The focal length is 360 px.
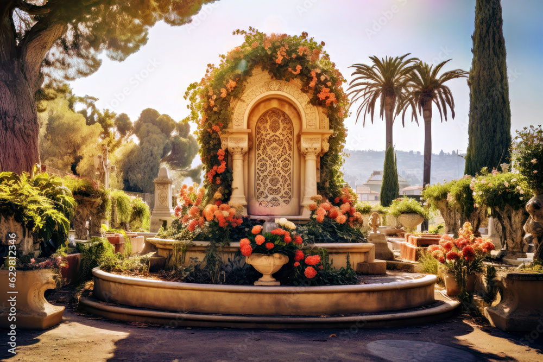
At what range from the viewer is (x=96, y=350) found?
384cm

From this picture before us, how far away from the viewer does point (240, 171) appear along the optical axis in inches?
316

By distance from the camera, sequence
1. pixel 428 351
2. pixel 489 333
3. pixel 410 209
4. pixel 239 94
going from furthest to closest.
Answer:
pixel 410 209
pixel 239 94
pixel 489 333
pixel 428 351

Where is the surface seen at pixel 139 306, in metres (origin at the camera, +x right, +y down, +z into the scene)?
(-1.97, 1.87, 5.41)

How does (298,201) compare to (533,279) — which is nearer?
(533,279)

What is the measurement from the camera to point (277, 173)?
8453mm

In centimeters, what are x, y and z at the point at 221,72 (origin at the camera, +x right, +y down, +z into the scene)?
(-112, -244, 816)

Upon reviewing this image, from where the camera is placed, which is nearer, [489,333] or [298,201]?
[489,333]

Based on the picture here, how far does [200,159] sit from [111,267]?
3.17 meters

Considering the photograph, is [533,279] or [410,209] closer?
[533,279]

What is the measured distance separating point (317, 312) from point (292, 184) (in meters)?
3.82

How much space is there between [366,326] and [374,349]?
95cm

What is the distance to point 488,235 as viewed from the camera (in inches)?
577

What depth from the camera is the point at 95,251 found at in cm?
755

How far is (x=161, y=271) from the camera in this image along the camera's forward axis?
21.7ft

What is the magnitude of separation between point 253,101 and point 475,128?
1476cm

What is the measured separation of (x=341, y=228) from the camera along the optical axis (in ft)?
23.3

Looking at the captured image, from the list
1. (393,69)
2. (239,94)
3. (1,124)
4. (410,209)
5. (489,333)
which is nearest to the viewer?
(489,333)

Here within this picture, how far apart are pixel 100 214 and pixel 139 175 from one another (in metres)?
23.7

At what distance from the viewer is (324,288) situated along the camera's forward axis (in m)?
5.06

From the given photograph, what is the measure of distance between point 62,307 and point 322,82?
6419 millimetres

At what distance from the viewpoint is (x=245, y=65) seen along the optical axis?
26.5 feet

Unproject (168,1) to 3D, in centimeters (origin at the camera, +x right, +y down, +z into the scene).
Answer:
(-393, -681, 1383)
